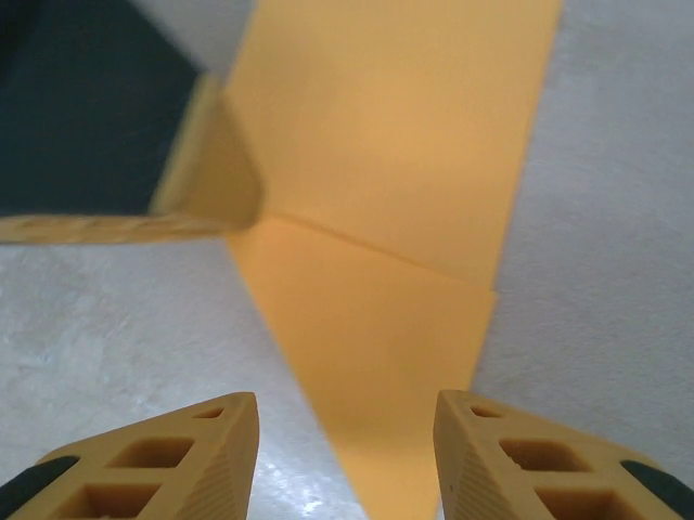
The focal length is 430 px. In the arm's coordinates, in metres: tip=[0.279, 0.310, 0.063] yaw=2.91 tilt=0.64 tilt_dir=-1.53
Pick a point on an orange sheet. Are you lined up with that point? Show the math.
Orange sheet: pixel (376, 330)
Where the gripper would land if it went straight down: (378, 380)
Error right in the picture ≈ -0.001 m
Error up in the picture ≈ 0.016 m
Picture right, in the arm's axes = (cos(yaw), sin(yaw)) = (cos(2.91), sin(2.91)) = (-0.973, 0.230)
Picture up, in the arm's axes = (-sin(yaw), cos(yaw)) = (-0.230, -0.973)
Move = error right × picture right + error up × picture up = -0.001 × (-0.973, 0.230) + 0.016 × (-0.230, -0.973) = (-0.003, -0.016) m
Goal = tip + move = (0.279, 0.310) + (-0.003, -0.016) = (0.276, 0.294) m
Distance to move = √((-0.003)² + (-0.016)²) = 0.016 m
Lined up (within 0.02 m)? 0.016 < 0.02, so yes
